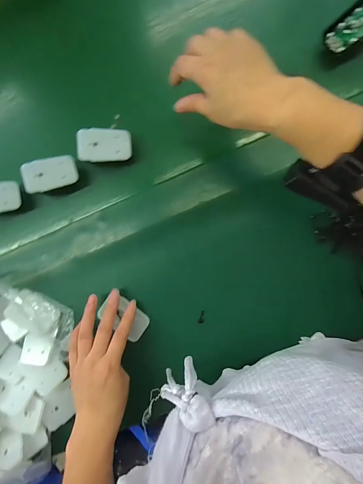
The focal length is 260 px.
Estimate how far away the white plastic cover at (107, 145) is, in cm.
34.4
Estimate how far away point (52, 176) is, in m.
0.352
